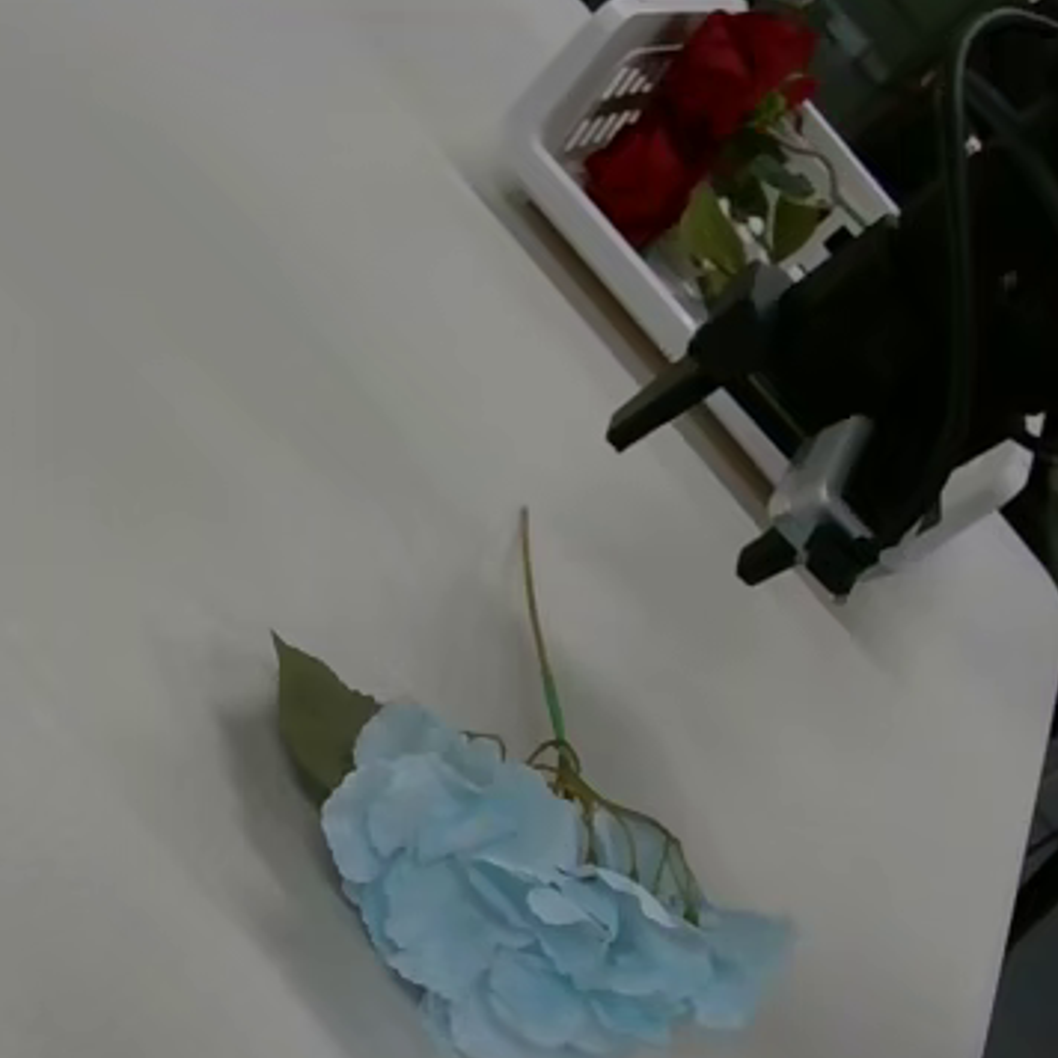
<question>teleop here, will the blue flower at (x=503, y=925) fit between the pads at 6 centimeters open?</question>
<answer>no</answer>
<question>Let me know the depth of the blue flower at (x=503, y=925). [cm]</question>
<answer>roughly 36.8 centimeters</answer>
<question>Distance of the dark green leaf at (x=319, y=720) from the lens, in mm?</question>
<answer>roughly 407 millimeters</answer>
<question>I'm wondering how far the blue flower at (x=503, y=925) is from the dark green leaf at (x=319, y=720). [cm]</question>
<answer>roughly 9.7 centimeters</answer>
